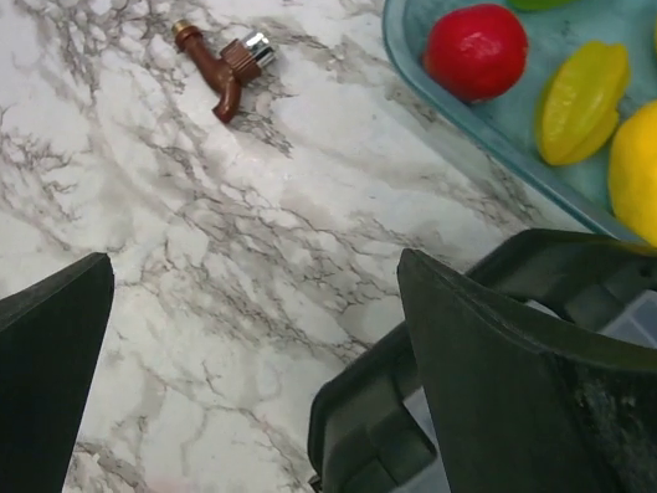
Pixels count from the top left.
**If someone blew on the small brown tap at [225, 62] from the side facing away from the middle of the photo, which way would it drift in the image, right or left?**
right

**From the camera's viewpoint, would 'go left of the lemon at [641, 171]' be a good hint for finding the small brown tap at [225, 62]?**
yes

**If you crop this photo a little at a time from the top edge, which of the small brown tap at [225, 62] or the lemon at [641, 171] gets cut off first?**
the small brown tap

